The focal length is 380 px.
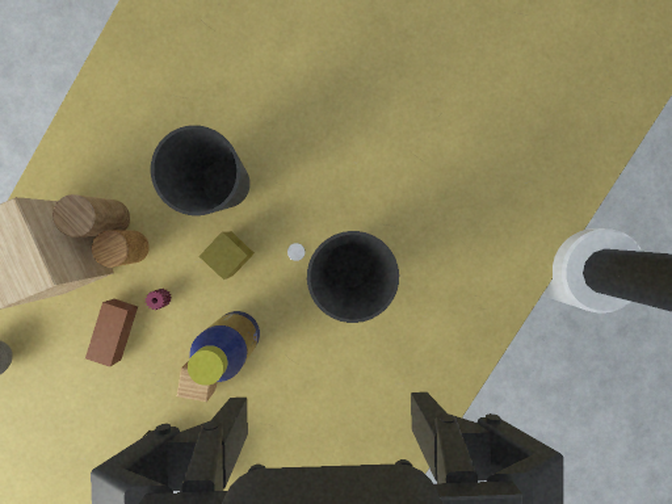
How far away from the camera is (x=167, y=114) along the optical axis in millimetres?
406

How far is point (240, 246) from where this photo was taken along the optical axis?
0.392m

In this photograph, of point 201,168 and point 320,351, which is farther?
point 320,351

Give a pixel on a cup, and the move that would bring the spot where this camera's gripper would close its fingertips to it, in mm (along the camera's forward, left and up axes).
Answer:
(353,276), offset (263, -22, 38)

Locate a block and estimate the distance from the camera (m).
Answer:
[226, 255], 0.381 m

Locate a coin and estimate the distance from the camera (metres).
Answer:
[295, 251], 0.414 metres

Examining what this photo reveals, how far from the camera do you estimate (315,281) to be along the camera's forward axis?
1.111 ft

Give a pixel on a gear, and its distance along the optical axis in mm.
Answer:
[158, 298], 399 mm

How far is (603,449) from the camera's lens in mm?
1172

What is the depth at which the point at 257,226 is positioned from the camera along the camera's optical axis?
414 mm

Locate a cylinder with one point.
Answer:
(120,247)

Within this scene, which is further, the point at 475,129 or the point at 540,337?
the point at 540,337

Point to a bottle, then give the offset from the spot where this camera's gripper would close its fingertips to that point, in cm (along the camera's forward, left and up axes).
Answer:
(223, 348), offset (18.1, 9.6, -2.0)

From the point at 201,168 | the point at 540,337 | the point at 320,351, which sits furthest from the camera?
the point at 540,337

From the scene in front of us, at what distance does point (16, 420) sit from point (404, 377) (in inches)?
17.32

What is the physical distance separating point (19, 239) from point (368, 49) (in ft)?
1.237

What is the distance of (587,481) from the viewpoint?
1.178m

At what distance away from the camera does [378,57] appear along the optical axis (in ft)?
1.324

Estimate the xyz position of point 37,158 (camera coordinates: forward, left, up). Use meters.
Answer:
(0.409, 0.322, 0.101)

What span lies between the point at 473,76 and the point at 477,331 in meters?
0.277

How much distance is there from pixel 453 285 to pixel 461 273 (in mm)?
16

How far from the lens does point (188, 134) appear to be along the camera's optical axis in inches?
12.96

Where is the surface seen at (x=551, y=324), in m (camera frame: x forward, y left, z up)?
(1.147, -0.654, -0.221)
